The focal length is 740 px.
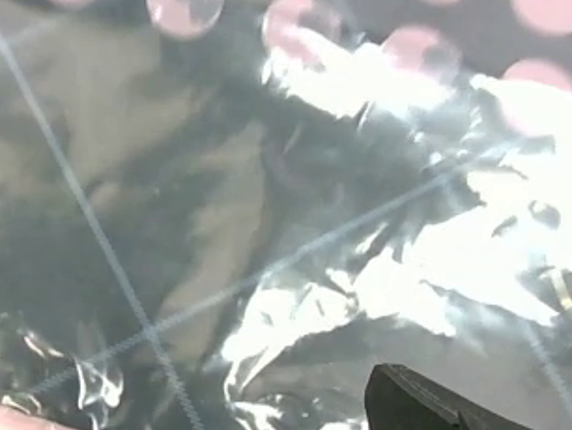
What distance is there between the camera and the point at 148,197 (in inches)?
9.29

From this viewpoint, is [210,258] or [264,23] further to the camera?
[264,23]

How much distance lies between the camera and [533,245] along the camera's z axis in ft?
0.836

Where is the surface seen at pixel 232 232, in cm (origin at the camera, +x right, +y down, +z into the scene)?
(-1.7, 0.6, 23.8)

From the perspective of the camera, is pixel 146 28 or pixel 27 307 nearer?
pixel 27 307

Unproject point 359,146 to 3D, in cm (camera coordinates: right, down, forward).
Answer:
(2.3, -2.2, 25.3)

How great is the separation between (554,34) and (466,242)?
8.1cm

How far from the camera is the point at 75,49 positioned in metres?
0.244

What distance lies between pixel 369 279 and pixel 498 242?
0.147ft

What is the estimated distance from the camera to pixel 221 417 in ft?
0.731

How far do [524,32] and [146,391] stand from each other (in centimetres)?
17.7

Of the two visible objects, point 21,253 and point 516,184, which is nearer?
point 21,253

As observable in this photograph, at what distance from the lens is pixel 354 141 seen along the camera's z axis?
0.253 m

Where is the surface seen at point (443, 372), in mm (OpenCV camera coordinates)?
(50, 50, 239)

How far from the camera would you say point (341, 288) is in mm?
240

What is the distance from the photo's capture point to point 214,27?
0.254 meters

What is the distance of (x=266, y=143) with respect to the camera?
24.7 centimetres

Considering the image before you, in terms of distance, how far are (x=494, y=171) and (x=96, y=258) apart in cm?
13.4

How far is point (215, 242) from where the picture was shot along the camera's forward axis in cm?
23.6

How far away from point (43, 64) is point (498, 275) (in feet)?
0.539

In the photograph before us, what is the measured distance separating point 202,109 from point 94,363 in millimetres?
91
